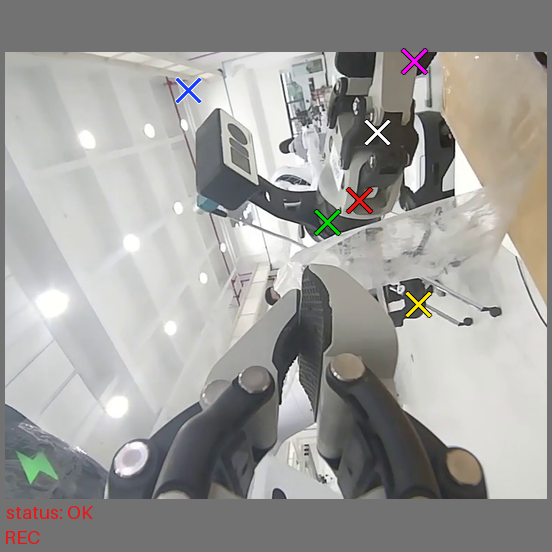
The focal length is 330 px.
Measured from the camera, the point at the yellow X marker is 1.991 m away.
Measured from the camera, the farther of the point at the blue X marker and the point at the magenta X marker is the point at the blue X marker.
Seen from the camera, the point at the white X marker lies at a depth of 0.195 m.
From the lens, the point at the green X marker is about 0.270 m away.
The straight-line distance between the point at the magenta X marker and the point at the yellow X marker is 2.009 m.
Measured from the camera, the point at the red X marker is 0.227 m away.
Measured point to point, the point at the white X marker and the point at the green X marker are 0.089 m apart.
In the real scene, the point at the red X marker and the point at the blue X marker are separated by 8.559 m, point to point.
